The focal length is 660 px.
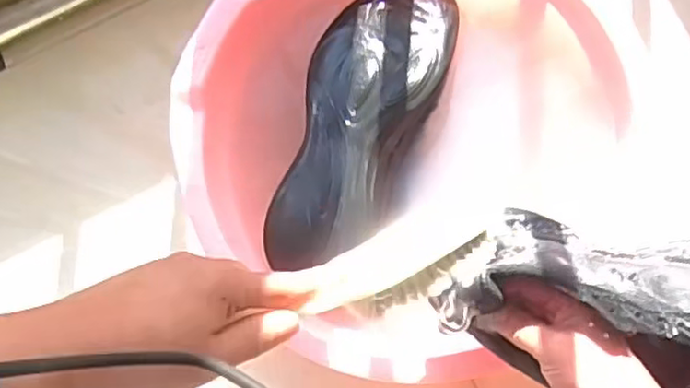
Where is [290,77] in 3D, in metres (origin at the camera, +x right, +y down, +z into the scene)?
(-0.044, -0.097, 0.571)

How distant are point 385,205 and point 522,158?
0.121m

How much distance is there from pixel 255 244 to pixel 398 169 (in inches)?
5.12

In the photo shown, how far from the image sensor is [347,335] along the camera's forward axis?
51.1 cm

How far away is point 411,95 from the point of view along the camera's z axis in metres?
0.521

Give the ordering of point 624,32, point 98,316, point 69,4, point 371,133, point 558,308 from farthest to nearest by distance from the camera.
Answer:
point 69,4 > point 624,32 > point 371,133 > point 558,308 > point 98,316

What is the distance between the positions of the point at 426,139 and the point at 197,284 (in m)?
0.285

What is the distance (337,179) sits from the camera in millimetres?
520

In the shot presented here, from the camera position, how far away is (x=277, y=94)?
56.9 centimetres

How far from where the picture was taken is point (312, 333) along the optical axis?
497 mm

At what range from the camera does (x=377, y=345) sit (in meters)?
0.504

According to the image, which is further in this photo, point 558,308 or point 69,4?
point 69,4

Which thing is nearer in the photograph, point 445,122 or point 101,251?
point 445,122

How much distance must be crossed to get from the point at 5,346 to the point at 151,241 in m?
0.423

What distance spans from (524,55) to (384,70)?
0.120 m

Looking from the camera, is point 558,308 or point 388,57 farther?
point 388,57

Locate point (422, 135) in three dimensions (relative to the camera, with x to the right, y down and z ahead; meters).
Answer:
(0.065, -0.048, 0.544)

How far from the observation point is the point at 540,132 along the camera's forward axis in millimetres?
536

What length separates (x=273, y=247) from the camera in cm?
53.1

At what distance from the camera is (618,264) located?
395 millimetres

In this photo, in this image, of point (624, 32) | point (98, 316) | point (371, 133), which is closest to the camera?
point (98, 316)

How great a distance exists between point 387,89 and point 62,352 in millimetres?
330

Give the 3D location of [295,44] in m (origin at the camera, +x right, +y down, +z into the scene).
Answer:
(-0.040, -0.125, 0.568)
